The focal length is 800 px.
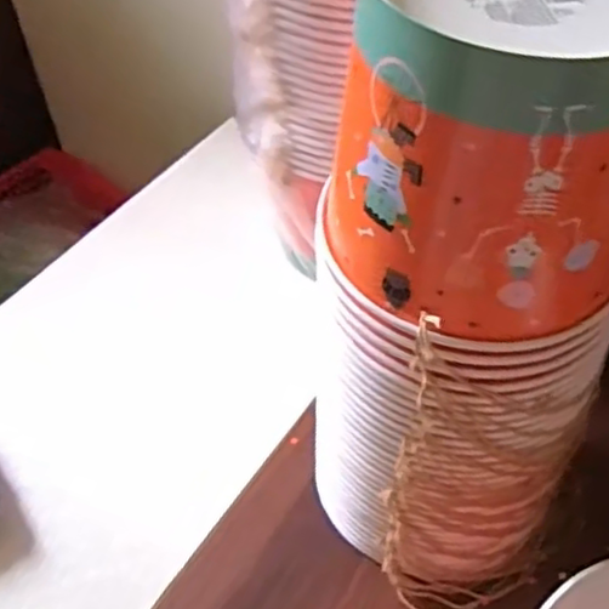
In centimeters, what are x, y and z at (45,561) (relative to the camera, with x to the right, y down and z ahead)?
(-17.7, 17.6, 55.8)

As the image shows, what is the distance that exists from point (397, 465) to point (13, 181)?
38.00 inches

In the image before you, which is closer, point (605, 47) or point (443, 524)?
point (605, 47)

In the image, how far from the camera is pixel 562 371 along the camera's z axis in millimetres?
387

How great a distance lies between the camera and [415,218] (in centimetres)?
32.3

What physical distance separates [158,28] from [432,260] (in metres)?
1.164

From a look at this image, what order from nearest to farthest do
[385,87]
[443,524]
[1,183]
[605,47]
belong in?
[605,47] → [385,87] → [443,524] → [1,183]

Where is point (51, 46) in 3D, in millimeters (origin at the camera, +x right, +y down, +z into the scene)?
(-383, -392, 1251)

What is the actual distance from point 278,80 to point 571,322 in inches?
12.36

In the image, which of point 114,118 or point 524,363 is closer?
point 524,363

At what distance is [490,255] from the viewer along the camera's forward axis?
0.320 m

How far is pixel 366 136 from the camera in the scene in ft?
1.073

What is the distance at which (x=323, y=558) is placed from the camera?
0.560 metres

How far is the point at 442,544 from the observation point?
498mm

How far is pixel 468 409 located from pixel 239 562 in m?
0.247

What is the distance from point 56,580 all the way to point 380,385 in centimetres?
29.0

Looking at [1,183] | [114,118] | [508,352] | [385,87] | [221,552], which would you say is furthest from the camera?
[114,118]

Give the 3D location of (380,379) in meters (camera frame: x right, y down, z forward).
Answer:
(0.039, 0.038, 0.401)

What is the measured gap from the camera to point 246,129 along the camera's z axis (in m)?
0.620

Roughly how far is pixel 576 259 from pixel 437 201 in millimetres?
67

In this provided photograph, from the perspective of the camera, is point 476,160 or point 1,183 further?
point 1,183

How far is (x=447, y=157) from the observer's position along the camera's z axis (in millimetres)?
303

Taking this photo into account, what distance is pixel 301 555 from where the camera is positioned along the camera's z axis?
0.562 m
